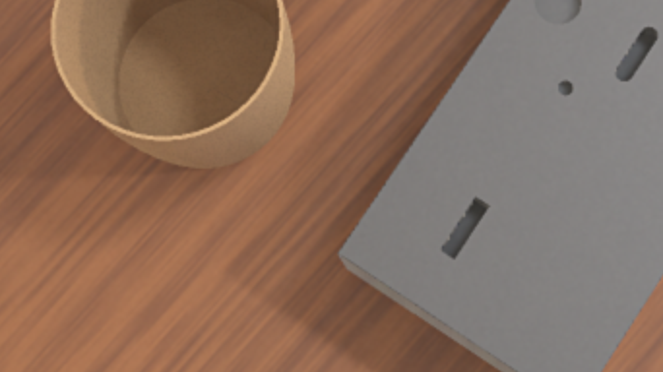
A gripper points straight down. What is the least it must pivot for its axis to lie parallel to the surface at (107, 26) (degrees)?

5

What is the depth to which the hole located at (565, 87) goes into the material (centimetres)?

0.5

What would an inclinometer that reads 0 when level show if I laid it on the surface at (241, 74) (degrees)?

0

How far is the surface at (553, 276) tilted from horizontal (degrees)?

0

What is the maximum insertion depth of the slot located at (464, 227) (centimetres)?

1.2

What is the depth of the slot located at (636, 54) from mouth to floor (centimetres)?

1.1

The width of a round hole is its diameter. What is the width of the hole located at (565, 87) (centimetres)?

0.7

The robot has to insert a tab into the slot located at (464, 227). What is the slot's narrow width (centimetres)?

0.8

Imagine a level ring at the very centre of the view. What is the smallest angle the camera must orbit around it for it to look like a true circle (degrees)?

11

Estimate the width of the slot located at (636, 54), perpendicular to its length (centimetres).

0.8

